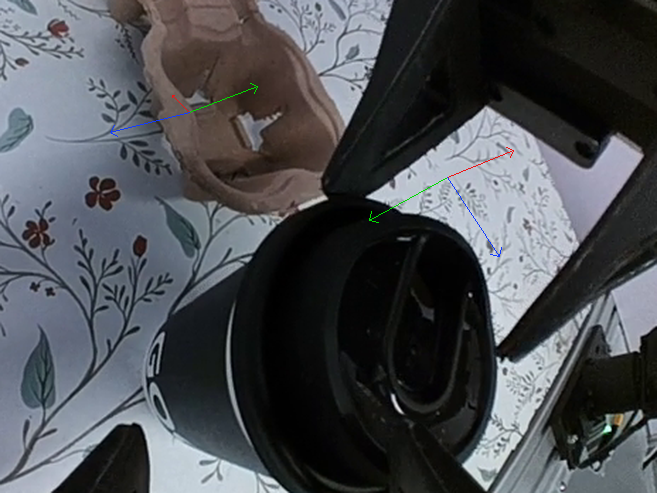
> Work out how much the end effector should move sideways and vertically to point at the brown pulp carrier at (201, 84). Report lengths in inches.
left: 1.4, up: 1.5
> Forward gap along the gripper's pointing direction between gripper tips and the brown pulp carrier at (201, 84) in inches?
7.5
